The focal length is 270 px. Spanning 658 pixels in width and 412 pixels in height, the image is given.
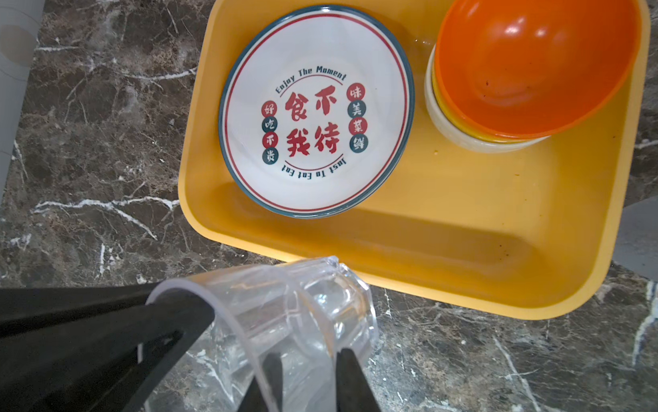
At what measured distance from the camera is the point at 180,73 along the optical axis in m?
0.35

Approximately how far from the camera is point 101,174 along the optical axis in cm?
36.0

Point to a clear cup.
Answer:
(298,307)

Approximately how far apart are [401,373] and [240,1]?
0.39 metres

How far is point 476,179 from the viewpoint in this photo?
0.28 meters

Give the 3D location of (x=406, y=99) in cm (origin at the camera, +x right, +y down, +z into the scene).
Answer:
(6.8, -8.8, 24.8)

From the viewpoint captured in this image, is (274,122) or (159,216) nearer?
(274,122)

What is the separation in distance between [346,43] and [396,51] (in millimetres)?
54

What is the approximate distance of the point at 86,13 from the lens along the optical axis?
15.22 inches

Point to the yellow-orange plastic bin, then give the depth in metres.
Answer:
(464, 301), 0.208 metres

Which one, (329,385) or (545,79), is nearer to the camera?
(329,385)

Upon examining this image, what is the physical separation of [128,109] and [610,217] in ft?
1.70

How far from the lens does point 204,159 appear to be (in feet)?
0.91

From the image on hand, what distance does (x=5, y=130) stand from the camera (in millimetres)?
427

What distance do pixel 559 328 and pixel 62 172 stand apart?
63.8 cm

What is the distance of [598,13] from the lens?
0.19 meters

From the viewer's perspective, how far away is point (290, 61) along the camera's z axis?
0.29m

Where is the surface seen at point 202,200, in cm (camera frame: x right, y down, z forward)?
(-13.3, -0.5, 27.3)

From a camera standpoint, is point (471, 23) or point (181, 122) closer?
point (471, 23)
